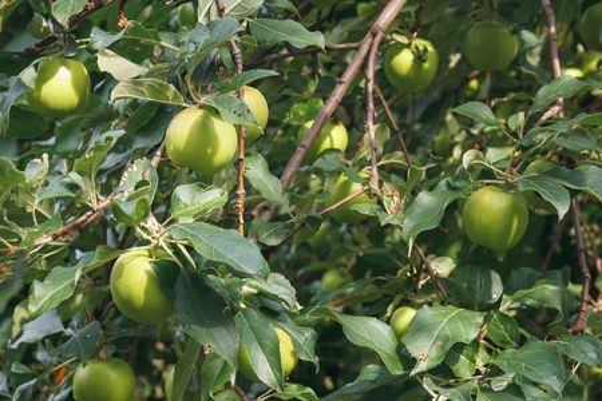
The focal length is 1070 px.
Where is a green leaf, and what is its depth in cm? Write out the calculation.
Location: (206, 316)
Endpoints: (179, 276), (236, 365)
Apparent size = √((236 − 179)² + (365 − 276)²) = 106 px
True size ≈ 8.9 cm
Depth = focal length × true size / apparent size = 1070 × 8.9 / 106 = 89.8 cm
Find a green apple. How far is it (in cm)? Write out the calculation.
Location: (139, 289)
Endpoints: (121, 255), (158, 322)
Apparent size = √((158 − 121)² + (322 − 255)²) = 77 px
True size ≈ 6.5 cm
Depth = focal length × true size / apparent size = 1070 × 6.5 / 77 = 90.3 cm
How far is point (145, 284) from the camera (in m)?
0.91
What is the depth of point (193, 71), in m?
1.00
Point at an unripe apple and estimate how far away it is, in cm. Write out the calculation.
Location: (201, 141)
Endpoints: (167, 128), (234, 153)
Apparent size = √((234 − 167)² + (153 − 128)²) = 72 px
True size ≈ 6.4 cm
Depth = focal length × true size / apparent size = 1070 × 6.4 / 72 = 95.1 cm
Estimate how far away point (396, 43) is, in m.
1.31
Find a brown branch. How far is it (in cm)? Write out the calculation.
Location: (372, 106)
Endpoints: (372, 186), (376, 32)
Apparent size = √((376 − 372)² + (186 − 32)²) = 154 px
True size ≈ 16.7 cm
Depth = focal length × true size / apparent size = 1070 × 16.7 / 154 = 116.0 cm
